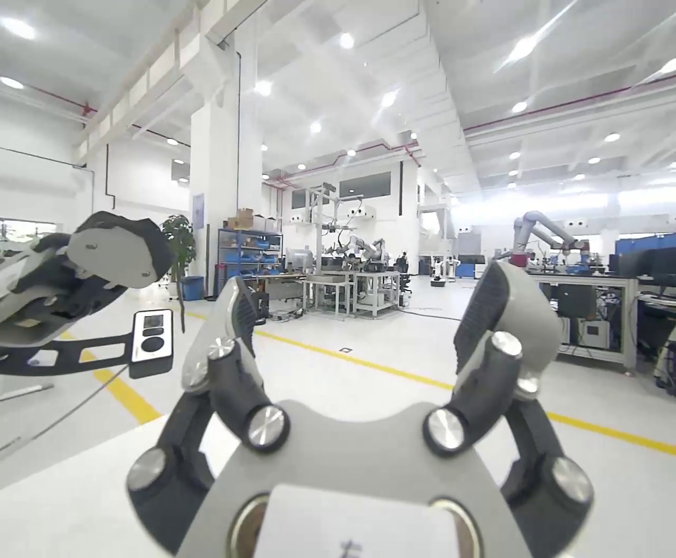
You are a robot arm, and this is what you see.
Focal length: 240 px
What distance separates the surface at (117, 208) from the camera? Round it.
roughly 6.1 m
What is the range offset of the surface at (328, 145) behind the surface at (244, 129)? Round it.
roughly 1.8 m
At what distance from the camera does the surface at (247, 262) appear? Round it.
roughly 5.0 m
